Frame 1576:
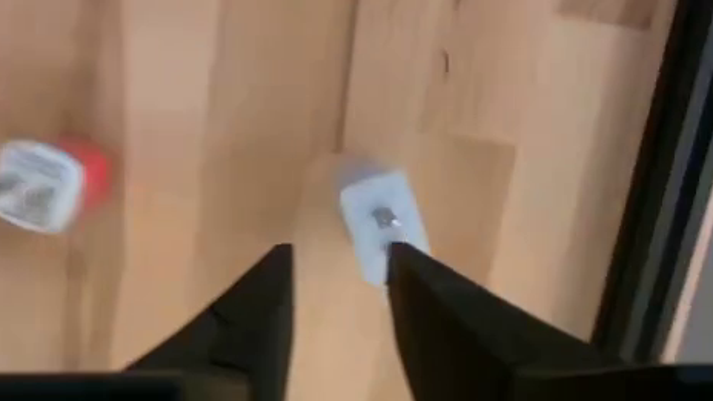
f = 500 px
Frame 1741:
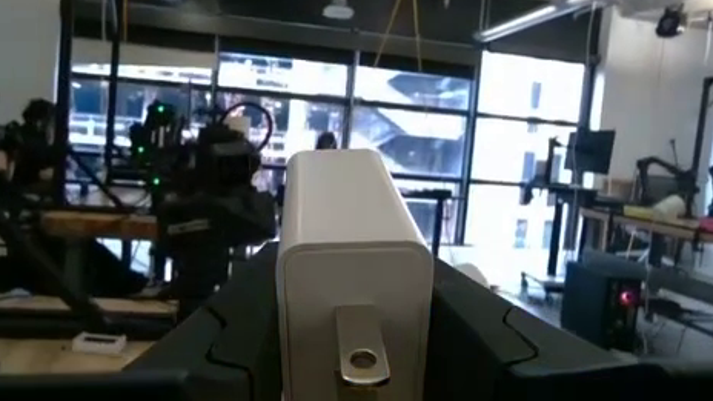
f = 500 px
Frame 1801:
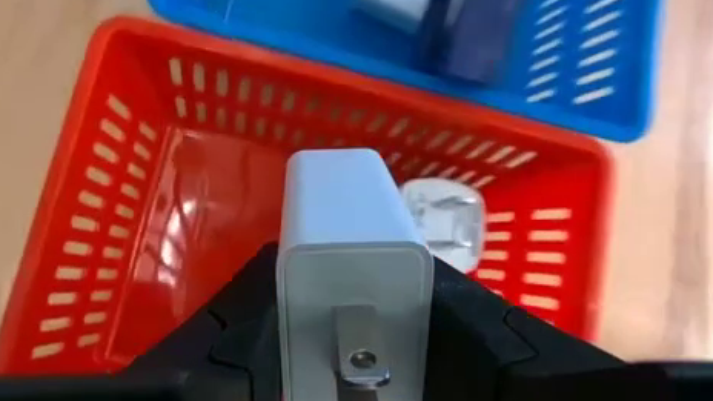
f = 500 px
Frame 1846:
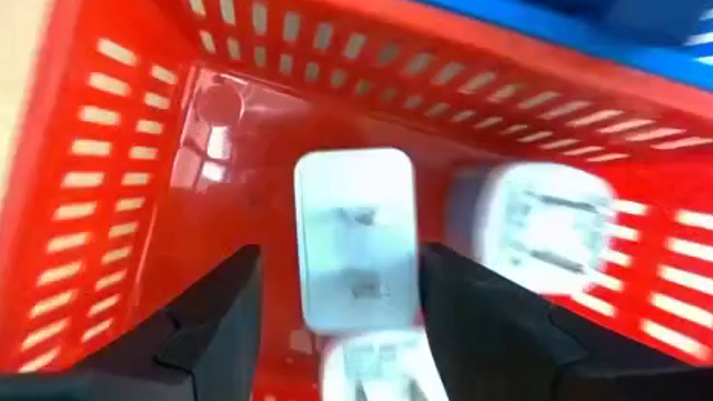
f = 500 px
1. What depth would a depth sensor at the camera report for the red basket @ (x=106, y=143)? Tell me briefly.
It's 0.107 meters away.
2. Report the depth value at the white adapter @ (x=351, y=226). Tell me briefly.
I'd say 0.102 meters.
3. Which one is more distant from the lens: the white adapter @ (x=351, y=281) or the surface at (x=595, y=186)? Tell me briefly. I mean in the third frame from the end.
Farther: the surface at (x=595, y=186)
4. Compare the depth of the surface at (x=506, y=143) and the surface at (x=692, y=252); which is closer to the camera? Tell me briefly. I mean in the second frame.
The surface at (x=692, y=252) is closer to the camera.
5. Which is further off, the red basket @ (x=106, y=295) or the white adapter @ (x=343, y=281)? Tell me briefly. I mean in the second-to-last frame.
The red basket is the farther one.
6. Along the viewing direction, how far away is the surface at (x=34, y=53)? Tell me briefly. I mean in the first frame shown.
Approximately 0.187 meters.
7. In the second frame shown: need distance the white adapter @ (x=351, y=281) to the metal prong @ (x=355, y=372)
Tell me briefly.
About 0.013 meters, straight-line.
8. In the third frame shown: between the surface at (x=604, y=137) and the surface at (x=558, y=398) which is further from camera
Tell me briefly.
Farther: the surface at (x=604, y=137)
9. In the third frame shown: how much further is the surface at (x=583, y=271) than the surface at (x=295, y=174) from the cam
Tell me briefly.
Looks like 0.046 meters.
